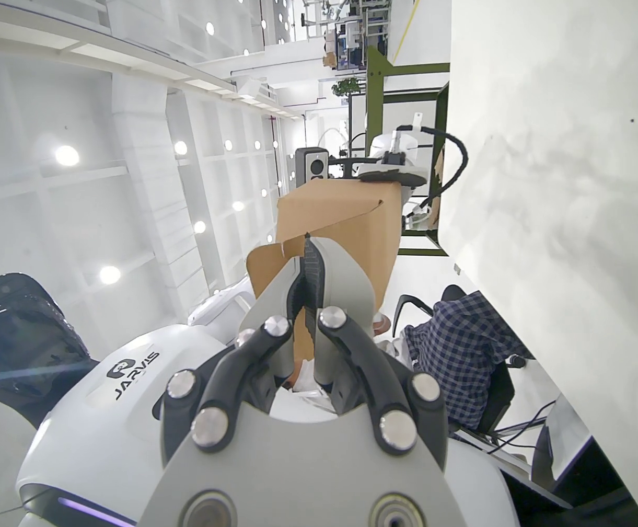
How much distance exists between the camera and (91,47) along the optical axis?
2.858 metres

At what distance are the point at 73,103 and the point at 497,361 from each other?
18.412 ft

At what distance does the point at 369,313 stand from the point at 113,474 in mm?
335

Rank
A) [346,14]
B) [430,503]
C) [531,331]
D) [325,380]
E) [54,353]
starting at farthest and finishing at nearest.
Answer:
1. [346,14]
2. [54,353]
3. [531,331]
4. [325,380]
5. [430,503]

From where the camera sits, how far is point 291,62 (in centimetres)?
521.4

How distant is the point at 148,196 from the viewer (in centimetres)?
414.1

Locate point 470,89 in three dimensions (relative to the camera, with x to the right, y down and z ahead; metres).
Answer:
(0.277, -0.320, 0.426)

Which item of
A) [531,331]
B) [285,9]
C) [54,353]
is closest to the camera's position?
[531,331]

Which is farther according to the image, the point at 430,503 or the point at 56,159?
the point at 56,159

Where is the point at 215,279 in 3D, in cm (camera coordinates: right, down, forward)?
(-233.3, 35.8, 551.5)

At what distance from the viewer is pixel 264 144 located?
7.080 metres

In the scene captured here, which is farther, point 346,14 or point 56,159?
point 346,14

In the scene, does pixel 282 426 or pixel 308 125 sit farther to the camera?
pixel 308 125

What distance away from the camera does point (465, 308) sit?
56.6 centimetres

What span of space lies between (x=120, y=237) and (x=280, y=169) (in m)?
4.773

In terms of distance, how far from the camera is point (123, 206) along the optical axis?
4.057 meters

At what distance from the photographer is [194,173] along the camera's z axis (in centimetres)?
493.4

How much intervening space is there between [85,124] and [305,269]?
17.738ft

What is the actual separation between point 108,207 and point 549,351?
5.258m

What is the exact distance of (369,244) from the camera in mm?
150

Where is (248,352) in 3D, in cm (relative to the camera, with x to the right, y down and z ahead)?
(-2.2, 2.7, 7.6)

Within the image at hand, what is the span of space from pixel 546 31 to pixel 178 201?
5.450 meters

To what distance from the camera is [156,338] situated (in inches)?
14.73
